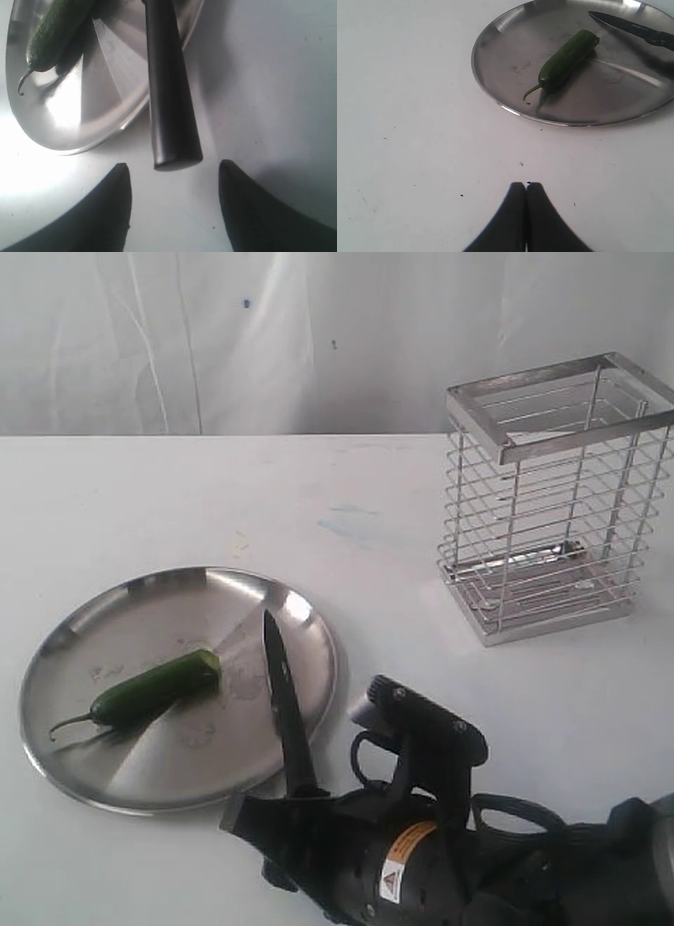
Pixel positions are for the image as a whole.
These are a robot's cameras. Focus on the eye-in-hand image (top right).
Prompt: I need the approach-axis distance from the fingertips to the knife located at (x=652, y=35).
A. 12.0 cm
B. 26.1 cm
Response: B

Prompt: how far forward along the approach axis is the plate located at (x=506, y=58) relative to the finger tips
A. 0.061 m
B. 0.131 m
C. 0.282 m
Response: C

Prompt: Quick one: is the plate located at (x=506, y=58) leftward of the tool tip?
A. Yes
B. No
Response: A

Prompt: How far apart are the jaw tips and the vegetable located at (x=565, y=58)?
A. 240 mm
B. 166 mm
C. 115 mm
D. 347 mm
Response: A

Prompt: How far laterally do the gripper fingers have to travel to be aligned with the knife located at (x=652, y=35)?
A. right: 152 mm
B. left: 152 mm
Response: A

